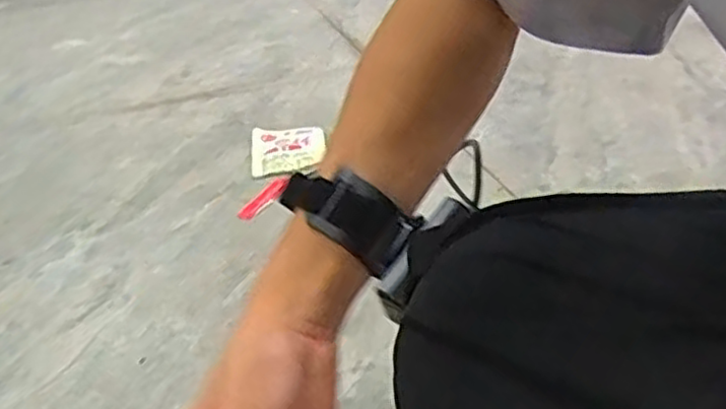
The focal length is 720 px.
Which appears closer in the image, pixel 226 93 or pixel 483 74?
pixel 483 74

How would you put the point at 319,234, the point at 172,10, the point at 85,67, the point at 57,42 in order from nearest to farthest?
the point at 319,234 → the point at 85,67 → the point at 57,42 → the point at 172,10

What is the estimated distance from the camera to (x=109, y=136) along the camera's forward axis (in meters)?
0.984

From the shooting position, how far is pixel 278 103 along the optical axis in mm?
1013

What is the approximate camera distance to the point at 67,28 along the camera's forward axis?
57.18 inches

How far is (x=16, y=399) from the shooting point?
56.2cm

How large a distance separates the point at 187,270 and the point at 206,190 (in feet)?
0.479

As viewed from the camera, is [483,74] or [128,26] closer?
[483,74]

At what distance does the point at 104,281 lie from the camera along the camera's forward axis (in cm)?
68.4

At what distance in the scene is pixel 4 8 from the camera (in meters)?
1.664

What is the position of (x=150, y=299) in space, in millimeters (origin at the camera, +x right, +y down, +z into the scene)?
(-181, 81, 649)

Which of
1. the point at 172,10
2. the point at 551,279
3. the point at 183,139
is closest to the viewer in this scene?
the point at 551,279

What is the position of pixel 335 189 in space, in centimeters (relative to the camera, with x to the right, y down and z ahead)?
(-1.4, -0.8, 38.1)

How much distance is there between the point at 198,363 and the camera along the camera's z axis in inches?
22.39

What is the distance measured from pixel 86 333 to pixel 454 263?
0.415m

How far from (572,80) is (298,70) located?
41.0cm

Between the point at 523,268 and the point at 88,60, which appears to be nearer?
the point at 523,268

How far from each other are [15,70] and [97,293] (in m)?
0.743

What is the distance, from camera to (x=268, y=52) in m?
1.189

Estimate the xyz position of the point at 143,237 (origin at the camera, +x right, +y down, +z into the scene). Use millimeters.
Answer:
(-215, 32, 743)

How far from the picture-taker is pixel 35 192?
0.868 metres

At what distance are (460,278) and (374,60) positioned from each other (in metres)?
0.153

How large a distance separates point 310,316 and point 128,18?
128.0cm
